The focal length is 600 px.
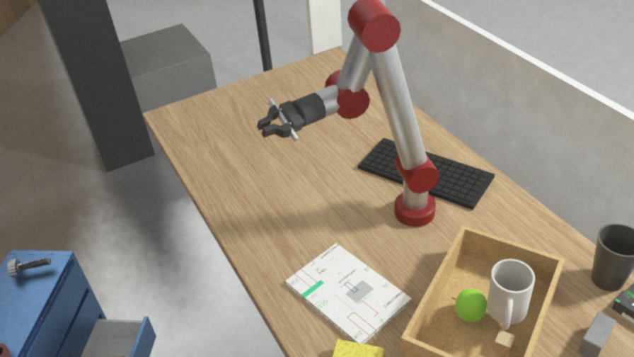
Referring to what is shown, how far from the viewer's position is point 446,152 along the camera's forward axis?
4.929 feet

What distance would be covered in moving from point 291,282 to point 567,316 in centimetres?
53.2

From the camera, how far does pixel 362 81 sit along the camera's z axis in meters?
1.10

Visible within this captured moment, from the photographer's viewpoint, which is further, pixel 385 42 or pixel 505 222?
pixel 505 222

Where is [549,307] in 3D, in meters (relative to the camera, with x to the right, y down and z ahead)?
(0.442, 0.244, 1.131)

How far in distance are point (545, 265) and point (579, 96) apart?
46.1 cm

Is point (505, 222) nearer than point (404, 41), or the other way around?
point (505, 222)

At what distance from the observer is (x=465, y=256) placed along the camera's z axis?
1.24 meters

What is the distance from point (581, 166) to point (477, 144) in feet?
1.29

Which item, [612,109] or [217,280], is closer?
[612,109]

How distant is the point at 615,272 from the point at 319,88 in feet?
3.18

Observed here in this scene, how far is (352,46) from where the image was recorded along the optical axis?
1046 millimetres

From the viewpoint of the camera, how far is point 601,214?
57.42 inches

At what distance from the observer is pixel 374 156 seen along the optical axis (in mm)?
1483

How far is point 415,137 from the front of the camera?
1.17m

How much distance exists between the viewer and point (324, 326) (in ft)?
3.72

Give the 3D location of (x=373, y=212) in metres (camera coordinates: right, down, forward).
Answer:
(0.130, 0.078, 1.358)
